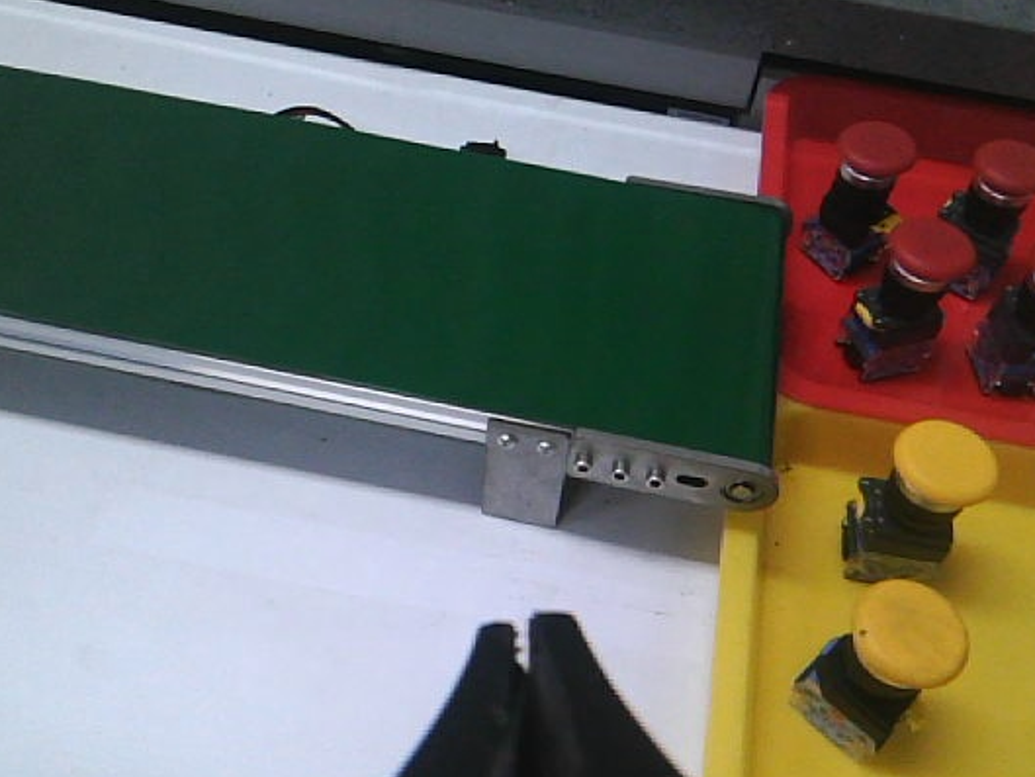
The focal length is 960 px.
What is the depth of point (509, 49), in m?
0.602
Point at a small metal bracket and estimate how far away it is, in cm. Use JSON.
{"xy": [527, 455], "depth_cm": 38.4}
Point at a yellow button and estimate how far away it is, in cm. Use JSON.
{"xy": [908, 631], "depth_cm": 32.1}
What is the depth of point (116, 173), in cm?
43.6
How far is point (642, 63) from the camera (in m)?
0.589
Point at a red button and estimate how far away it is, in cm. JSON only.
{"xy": [879, 149], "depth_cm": 46.9}
